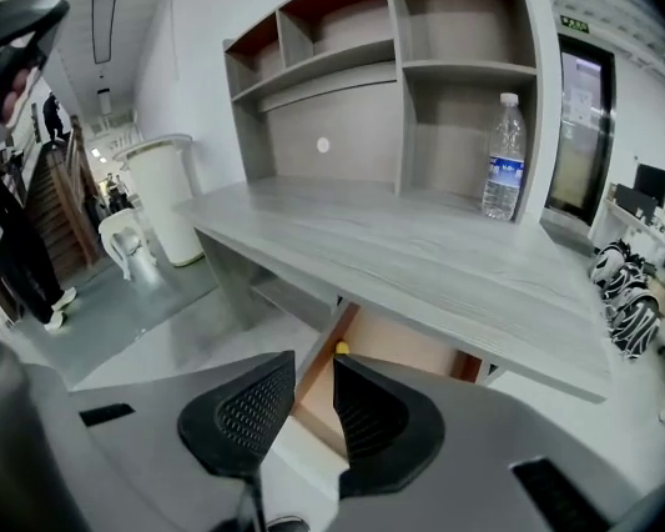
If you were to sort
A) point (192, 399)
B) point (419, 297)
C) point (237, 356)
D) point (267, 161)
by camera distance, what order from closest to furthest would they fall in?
point (192, 399)
point (419, 297)
point (267, 161)
point (237, 356)

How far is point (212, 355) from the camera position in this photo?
0.781 m

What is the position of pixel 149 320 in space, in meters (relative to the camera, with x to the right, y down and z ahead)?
(-0.814, 0.252, 0.606)

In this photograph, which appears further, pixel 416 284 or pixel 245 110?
pixel 245 110

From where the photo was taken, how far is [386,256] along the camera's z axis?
0.202 meters

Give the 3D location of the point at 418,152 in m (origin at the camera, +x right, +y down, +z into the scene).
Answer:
(0.225, -0.286, 0.422)

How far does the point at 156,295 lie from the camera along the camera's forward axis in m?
0.736

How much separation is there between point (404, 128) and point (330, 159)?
31.1 centimetres

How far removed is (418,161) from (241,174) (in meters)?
0.875

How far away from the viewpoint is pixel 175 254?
2.967 feet

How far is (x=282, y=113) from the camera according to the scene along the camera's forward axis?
56.7cm

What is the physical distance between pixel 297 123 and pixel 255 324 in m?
0.961

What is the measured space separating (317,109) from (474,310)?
667 mm

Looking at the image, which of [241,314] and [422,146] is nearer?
[422,146]

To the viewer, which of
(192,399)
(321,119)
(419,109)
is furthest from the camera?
(321,119)

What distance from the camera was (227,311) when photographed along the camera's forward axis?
871 millimetres

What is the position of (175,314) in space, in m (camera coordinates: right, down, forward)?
(-0.676, 0.215, 0.647)

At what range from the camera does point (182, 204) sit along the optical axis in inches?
20.84

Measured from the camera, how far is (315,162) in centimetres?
62.0

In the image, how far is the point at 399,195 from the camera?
39.8 cm

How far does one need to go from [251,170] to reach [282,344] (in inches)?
31.91

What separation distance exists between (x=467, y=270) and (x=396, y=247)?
8.1 centimetres
